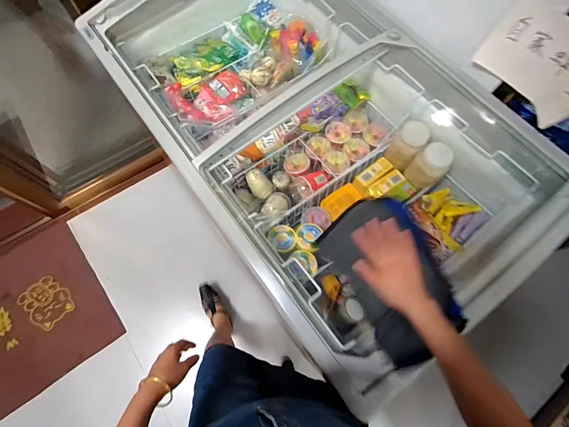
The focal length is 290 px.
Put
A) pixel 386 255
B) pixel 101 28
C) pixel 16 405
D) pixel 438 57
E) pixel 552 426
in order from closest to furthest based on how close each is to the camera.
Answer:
pixel 386 255, pixel 438 57, pixel 101 28, pixel 552 426, pixel 16 405

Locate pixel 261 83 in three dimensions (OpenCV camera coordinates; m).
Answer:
(-0.077, -0.432, 0.958)

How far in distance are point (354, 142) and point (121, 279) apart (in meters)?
1.227

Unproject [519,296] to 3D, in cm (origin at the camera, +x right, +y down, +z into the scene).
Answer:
(119.8, 42.1, 146.5)

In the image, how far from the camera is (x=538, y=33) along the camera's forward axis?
22.07 inches

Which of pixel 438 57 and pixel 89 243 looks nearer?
pixel 438 57

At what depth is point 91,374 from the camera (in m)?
1.261

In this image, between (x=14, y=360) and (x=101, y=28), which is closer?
(x=101, y=28)

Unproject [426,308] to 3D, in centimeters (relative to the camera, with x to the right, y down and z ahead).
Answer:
(23.0, 15.4, 46.6)

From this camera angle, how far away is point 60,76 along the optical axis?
6.106 ft

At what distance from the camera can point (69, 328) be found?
4.367 feet

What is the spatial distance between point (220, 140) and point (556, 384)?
168.3 centimetres

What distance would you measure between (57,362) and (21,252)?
1.895 ft

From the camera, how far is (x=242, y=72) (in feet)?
3.221

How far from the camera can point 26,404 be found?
4.130 feet

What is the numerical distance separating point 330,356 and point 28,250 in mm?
1655

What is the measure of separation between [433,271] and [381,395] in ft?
0.754

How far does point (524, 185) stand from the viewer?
2.210 ft

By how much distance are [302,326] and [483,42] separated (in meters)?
0.737

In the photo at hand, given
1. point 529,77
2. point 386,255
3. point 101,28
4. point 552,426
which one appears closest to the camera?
point 386,255

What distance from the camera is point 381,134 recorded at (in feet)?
3.066

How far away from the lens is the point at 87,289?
1.366m

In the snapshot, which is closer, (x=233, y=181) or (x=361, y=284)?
(x=361, y=284)
